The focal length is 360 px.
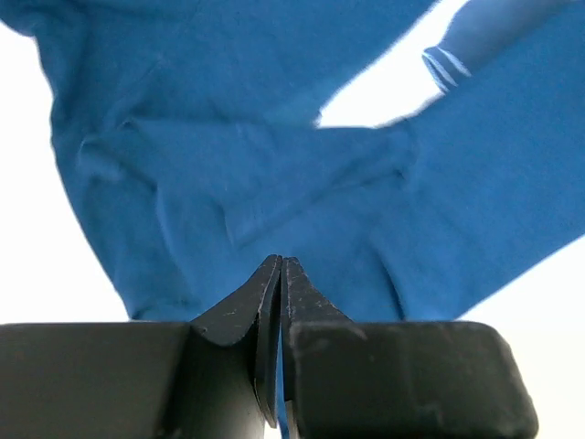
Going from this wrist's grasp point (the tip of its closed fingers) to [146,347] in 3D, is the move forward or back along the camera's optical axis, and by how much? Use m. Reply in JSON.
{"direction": "back", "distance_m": 0.117}

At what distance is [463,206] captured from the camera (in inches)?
8.75

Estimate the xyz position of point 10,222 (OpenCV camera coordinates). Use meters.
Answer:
(-0.222, -0.002, 0.276)

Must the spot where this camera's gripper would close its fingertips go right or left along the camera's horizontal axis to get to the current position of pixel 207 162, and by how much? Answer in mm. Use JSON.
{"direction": "left", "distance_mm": 53}

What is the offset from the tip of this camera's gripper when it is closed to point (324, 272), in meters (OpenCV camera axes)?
(0.026, 0.016, 0.095)

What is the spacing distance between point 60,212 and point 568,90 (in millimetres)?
342

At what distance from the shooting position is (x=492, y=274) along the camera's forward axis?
228 millimetres

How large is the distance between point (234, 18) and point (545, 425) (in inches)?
13.58

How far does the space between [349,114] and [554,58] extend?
0.371ft

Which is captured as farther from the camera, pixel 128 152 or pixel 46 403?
pixel 128 152

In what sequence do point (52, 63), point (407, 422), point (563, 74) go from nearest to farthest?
1. point (407, 422)
2. point (563, 74)
3. point (52, 63)

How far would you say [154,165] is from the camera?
24.5 cm

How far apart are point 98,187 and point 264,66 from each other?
142 millimetres

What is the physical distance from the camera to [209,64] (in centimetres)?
22.3

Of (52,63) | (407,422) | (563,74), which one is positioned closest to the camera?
(407,422)

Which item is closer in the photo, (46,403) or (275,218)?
(46,403)

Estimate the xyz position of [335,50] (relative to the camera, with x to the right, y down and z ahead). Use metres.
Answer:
(0.024, -0.104, 0.213)

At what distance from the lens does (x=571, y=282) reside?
0.225 m

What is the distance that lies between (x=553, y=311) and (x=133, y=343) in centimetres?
27.4

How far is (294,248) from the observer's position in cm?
24.5

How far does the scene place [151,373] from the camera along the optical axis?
0.031 m

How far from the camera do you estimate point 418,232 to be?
230 mm

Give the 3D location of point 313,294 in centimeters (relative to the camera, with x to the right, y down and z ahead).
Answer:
(0.5, 1.9, 9.9)

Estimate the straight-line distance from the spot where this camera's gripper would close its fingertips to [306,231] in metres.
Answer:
0.093

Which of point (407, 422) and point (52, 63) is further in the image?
point (52, 63)

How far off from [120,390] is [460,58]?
0.232 m

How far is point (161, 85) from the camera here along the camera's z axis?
23.1cm
